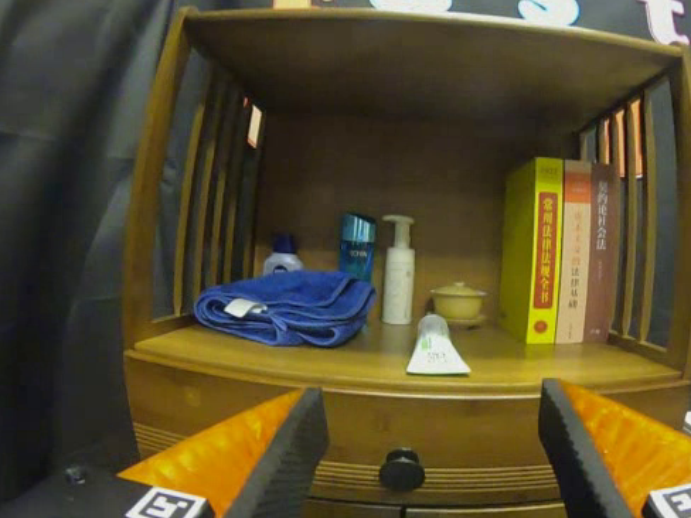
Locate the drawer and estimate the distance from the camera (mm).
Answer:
[425, 447], 378 mm

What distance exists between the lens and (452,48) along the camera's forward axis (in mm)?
458

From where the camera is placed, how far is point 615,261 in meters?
0.538

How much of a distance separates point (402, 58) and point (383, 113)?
0.231 m

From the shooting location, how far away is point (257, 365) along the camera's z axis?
0.420 meters

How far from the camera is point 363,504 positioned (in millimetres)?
381

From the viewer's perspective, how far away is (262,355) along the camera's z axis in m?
0.460

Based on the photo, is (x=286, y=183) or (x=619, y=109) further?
(x=286, y=183)

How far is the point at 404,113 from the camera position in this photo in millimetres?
719

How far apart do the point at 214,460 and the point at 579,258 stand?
1.826 ft

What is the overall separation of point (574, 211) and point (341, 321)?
0.337 metres

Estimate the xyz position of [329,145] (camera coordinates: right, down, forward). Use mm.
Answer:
(-32, -222, 777)

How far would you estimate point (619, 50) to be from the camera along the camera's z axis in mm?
384

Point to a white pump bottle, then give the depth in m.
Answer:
(398,269), 0.710 m

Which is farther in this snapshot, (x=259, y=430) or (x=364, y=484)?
(x=364, y=484)

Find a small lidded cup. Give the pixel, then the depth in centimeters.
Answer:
(458, 303), 65.8 centimeters

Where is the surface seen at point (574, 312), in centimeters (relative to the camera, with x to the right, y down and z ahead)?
(29.1, 8.6, 54.6)

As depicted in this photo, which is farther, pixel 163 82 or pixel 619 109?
pixel 619 109

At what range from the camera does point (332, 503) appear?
0.384 m

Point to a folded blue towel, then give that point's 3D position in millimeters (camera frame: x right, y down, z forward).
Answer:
(285,309), at (-69, 65, 520)

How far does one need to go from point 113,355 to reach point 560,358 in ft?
3.410
